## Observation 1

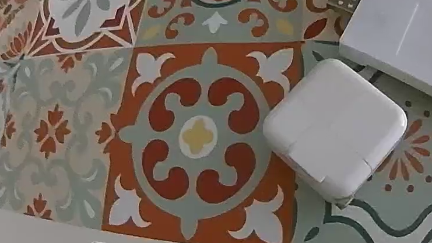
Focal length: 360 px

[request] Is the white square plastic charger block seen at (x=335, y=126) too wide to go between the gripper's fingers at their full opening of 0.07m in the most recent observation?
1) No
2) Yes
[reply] 1
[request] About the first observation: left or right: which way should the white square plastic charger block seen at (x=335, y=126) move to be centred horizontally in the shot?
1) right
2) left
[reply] 2
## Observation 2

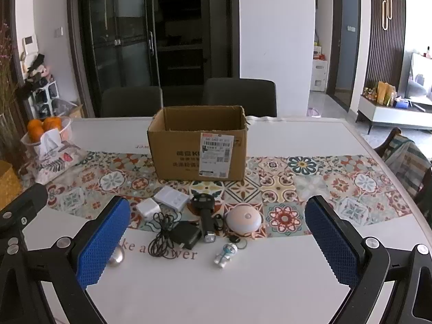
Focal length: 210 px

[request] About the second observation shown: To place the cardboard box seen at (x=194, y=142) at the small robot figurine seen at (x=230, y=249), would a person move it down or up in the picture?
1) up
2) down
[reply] 2
